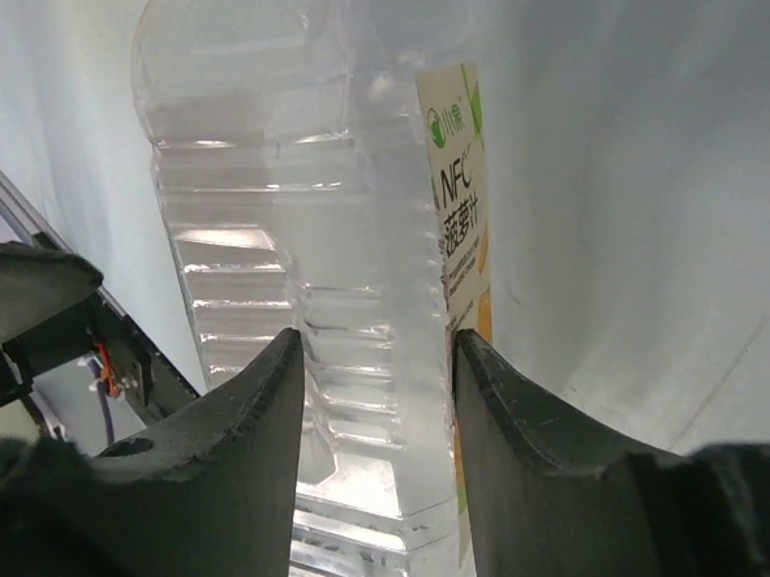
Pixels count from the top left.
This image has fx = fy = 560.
- Tell me if the bottle at (284, 42) is further right than the fingers.
1. Yes
2. No
- 2
- How far is the bottle at (284, 42) from me, looking through this camera?
1. 12.7cm
2. 21.4cm
- 1
